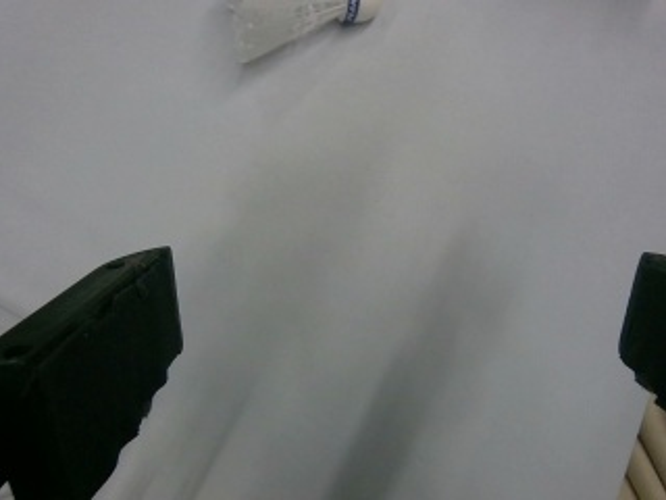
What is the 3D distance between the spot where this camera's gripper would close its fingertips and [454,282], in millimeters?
97

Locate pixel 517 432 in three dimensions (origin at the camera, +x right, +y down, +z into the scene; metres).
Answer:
(0.076, 0.075, 0.180)

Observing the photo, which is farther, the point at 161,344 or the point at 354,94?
the point at 354,94

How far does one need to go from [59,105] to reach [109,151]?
4.3 cm

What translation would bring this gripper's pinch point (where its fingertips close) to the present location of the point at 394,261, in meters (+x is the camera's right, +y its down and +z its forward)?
(0.012, -0.002, 0.094)

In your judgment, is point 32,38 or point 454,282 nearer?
point 454,282

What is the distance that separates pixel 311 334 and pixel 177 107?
0.140m

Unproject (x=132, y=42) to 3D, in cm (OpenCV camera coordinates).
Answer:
(-11.2, -11.6, 25.8)

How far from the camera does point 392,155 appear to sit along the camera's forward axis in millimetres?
223

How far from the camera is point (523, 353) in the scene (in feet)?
0.620

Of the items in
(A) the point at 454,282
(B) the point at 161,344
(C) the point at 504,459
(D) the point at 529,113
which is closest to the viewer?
(B) the point at 161,344

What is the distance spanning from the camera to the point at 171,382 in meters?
0.199

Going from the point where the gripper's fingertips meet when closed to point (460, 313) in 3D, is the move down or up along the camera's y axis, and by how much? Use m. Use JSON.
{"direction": "down", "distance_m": 0.020}

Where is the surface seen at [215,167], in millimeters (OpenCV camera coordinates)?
(-58, -41, 229)

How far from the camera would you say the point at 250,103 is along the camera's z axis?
0.785ft

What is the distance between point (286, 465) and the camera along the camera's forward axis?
185 millimetres

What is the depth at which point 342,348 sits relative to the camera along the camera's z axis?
0.197m

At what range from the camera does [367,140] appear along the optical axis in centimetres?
22.6

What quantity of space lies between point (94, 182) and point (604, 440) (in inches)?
10.30

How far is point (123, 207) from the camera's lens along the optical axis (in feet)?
0.745

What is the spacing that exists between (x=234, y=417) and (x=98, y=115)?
6.77 inches

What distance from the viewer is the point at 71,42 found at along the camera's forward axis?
262 millimetres

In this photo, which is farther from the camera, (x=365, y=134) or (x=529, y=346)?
(x=365, y=134)

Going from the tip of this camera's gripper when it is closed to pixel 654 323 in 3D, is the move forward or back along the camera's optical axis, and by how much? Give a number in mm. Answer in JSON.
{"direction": "back", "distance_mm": 36}

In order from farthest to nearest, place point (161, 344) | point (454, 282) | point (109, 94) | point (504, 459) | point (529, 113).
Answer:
point (109, 94)
point (529, 113)
point (454, 282)
point (504, 459)
point (161, 344)

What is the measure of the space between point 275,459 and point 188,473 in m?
0.036

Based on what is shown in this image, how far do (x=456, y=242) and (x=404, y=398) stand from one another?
73mm
